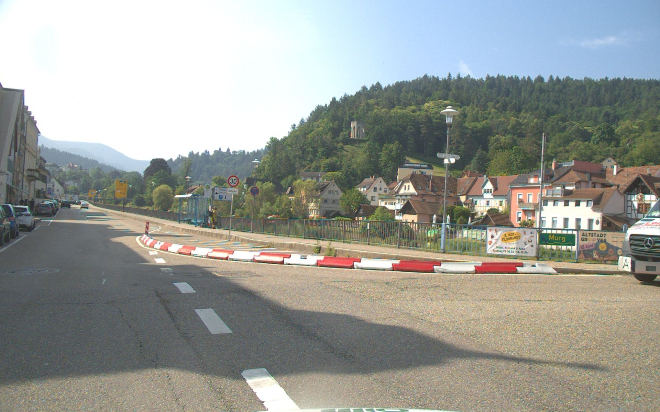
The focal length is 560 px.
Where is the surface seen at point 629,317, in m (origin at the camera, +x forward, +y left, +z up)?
(7.65, -4.06, -1.52)

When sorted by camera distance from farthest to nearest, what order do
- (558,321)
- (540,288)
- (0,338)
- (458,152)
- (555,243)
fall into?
(458,152), (555,243), (540,288), (558,321), (0,338)

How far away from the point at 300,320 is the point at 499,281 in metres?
5.78

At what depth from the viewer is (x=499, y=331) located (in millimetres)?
6694

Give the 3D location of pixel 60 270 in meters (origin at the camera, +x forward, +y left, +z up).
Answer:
(12.12, 6.00, -1.41)

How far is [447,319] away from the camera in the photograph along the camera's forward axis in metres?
7.27

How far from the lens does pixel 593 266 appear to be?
1404cm

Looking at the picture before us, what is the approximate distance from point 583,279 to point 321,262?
6218 mm

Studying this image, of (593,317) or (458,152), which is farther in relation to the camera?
(458,152)

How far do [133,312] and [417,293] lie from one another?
184 inches

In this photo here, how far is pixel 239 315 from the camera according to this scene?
7.34 meters

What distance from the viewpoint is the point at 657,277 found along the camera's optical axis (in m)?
12.5

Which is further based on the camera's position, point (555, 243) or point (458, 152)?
point (458, 152)

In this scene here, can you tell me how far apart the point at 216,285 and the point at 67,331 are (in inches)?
150

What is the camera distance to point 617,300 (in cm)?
903

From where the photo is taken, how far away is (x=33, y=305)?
26.3ft

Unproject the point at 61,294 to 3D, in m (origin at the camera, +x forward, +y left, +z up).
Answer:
(8.70, 4.30, -1.38)

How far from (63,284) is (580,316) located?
28.1 feet

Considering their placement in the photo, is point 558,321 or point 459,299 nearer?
point 558,321

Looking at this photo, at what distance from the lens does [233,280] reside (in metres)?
10.9

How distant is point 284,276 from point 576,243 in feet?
28.4

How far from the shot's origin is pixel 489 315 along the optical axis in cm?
764

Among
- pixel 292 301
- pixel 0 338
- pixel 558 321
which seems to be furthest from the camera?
pixel 292 301
